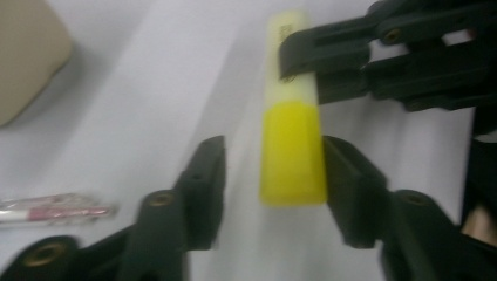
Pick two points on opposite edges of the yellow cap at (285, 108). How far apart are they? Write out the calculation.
Real span: about 2.0 cm
Edge pixels: (264, 108), (318, 108)
Apparent span = 318 - 264 = 54 px
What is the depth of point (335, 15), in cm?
20.5
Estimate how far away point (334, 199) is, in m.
0.08
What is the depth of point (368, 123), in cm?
17.9
